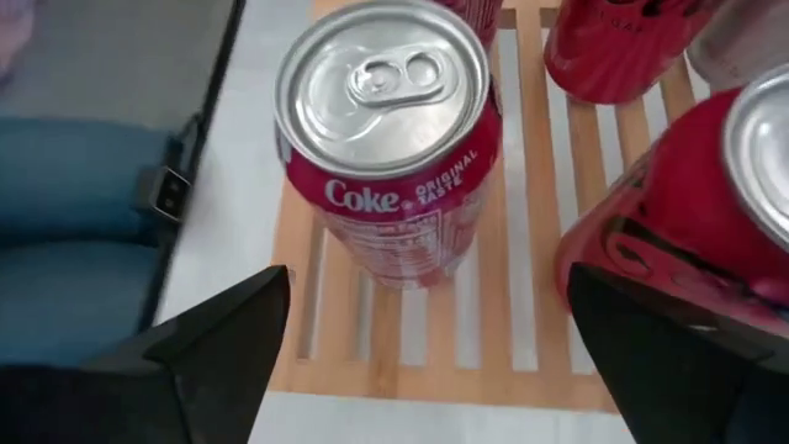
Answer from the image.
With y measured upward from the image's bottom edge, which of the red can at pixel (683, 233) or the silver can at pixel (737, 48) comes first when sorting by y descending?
The silver can.

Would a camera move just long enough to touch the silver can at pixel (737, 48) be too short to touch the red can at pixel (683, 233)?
No.

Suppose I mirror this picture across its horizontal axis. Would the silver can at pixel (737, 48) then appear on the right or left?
Right.

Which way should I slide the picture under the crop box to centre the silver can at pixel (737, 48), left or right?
Left.

